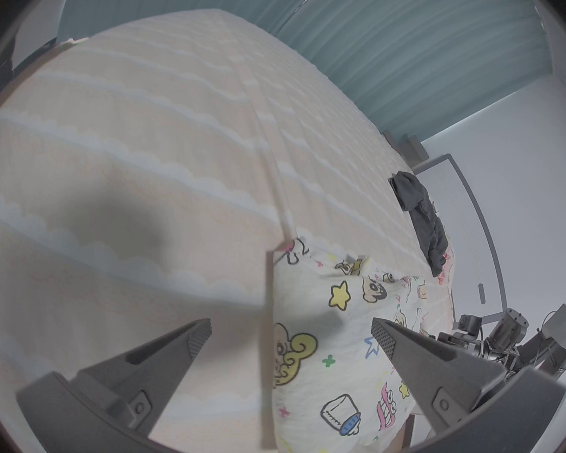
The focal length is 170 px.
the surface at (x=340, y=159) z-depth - 32 cm.
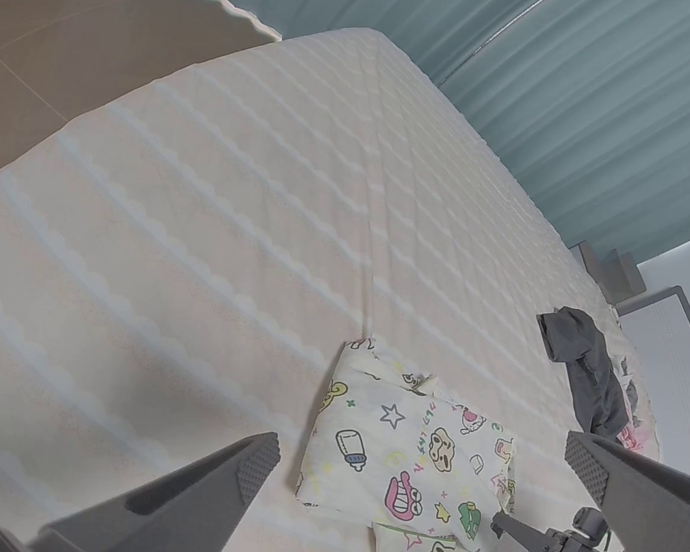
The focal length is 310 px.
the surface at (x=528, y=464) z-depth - 42 cm.
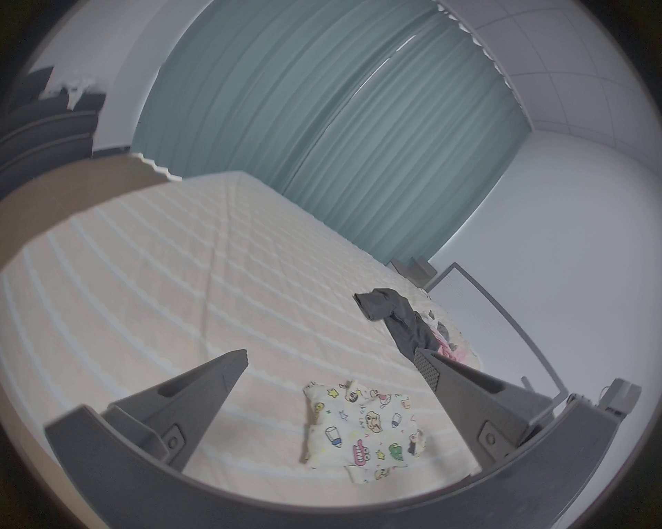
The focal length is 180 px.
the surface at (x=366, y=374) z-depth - 44 cm.
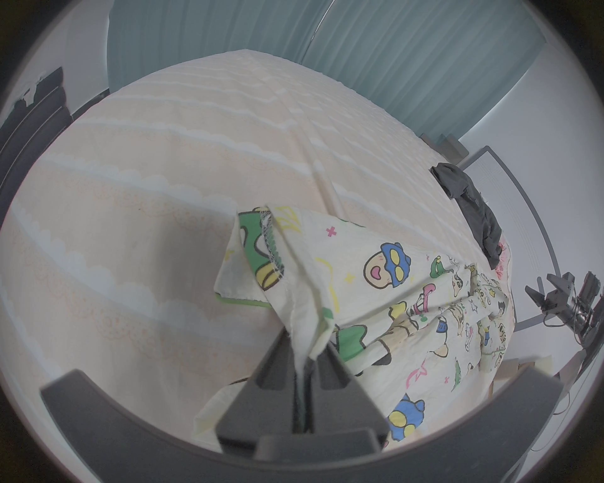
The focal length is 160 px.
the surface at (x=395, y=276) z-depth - 12 cm.
